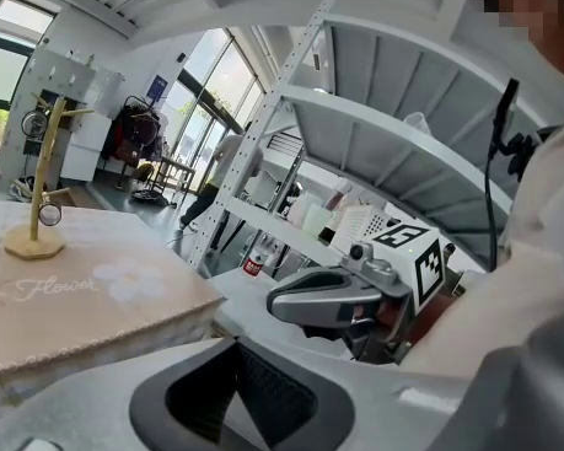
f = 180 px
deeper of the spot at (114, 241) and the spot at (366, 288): the spot at (114, 241)
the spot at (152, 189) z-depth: 281 cm
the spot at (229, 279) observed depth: 83 cm
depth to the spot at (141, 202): 232 cm
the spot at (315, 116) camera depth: 67 cm
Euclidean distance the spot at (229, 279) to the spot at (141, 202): 246 cm
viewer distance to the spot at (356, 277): 20 cm
